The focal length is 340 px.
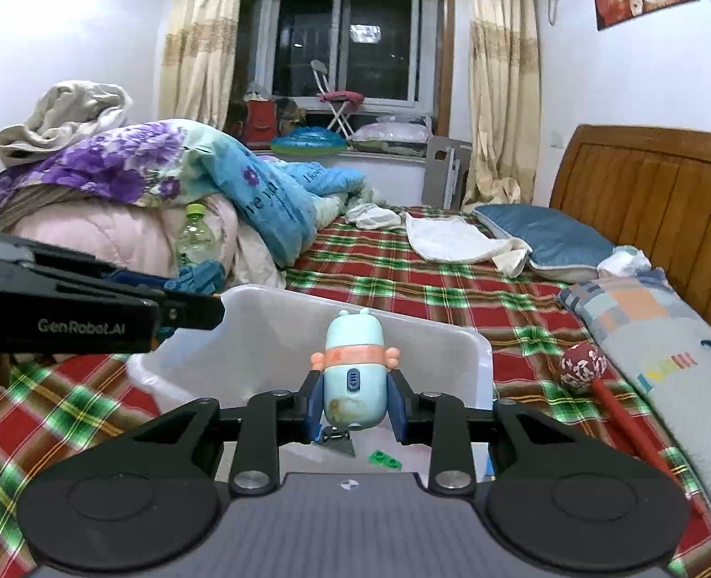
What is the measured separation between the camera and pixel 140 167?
457mm

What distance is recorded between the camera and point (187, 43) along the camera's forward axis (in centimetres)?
160.9

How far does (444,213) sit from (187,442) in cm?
147.8

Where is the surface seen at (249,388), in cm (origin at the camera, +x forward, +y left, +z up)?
(38.6, 12.8, -11.9)

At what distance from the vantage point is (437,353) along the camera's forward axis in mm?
310

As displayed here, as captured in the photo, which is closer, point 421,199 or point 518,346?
point 518,346

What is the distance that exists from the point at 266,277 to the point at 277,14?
2.829 meters

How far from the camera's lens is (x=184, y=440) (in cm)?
6.4

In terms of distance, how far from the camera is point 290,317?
0.356m

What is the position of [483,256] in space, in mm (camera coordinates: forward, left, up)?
(898, -353, 90)

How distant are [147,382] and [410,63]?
2815 mm

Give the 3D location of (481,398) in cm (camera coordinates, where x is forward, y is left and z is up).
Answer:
(21.9, -8.7, -7.5)

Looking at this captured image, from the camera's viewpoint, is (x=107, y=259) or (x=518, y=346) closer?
(x=107, y=259)

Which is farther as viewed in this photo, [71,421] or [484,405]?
[71,421]

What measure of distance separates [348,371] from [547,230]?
1.033 m

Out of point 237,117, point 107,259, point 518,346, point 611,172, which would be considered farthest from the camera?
point 237,117

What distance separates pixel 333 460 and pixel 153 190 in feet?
1.652

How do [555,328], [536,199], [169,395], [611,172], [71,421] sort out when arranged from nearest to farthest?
[169,395] → [71,421] → [555,328] → [611,172] → [536,199]

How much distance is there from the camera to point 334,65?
230.8cm

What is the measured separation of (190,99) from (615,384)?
2.360 m

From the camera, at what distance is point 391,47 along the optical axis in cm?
222.8

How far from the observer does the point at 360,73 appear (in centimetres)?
234.8

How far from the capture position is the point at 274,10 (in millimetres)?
2134
